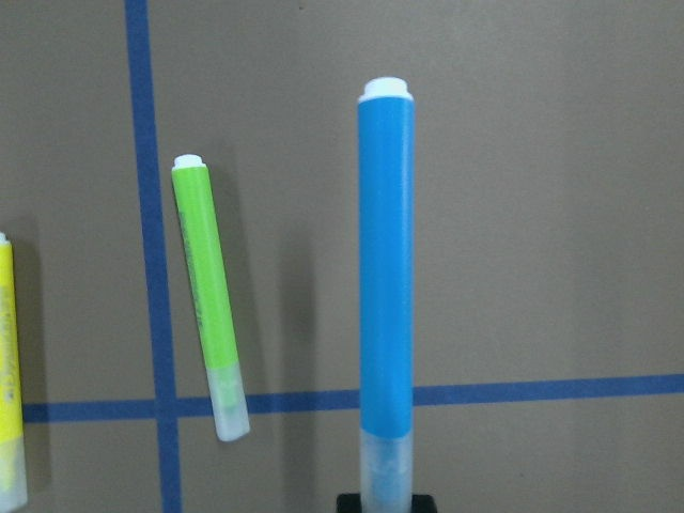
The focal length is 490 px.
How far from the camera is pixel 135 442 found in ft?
0.80

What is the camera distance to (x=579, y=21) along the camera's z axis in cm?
23.2

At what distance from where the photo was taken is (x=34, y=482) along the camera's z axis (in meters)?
0.24

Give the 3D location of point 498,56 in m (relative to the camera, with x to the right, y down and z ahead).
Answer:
(0.074, -0.094, 0.233)

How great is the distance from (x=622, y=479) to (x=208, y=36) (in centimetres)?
30.1

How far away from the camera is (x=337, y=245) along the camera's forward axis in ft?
0.78

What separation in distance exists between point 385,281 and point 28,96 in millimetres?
207

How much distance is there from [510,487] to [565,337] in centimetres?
8.3

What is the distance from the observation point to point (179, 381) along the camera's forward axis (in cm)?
24.1

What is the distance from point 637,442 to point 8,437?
309 mm

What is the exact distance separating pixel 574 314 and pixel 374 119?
0.18 metres

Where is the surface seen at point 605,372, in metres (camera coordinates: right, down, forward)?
(0.133, 0.059, 0.248)

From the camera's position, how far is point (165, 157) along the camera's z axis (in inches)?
9.15

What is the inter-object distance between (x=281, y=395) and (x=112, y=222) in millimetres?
116

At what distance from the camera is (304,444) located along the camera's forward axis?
24.6 centimetres

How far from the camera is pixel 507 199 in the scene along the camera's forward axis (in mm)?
239

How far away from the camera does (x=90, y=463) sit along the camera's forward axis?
9.68 inches

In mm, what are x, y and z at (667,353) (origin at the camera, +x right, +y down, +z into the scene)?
(164, 50, 248)
